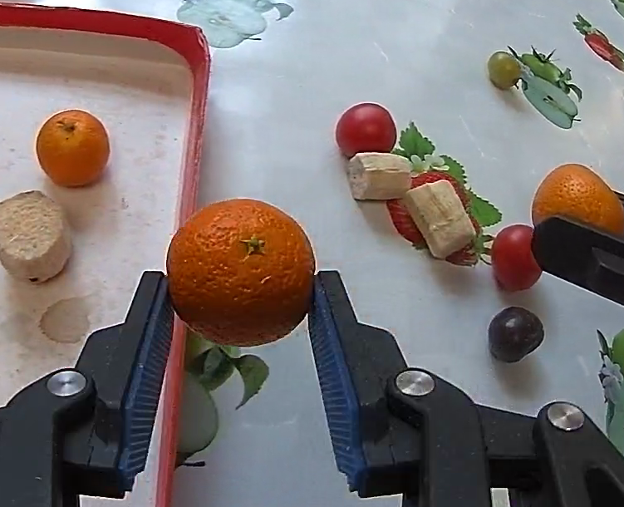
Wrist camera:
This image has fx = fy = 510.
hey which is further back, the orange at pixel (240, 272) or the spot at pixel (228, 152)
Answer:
the spot at pixel (228, 152)
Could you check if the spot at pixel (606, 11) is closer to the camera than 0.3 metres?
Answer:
no
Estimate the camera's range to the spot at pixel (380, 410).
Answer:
0.084 metres
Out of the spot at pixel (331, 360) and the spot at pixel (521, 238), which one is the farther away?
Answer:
the spot at pixel (521, 238)
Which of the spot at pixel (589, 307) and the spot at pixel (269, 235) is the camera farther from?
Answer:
the spot at pixel (589, 307)
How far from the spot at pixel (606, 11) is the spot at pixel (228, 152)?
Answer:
0.572 metres
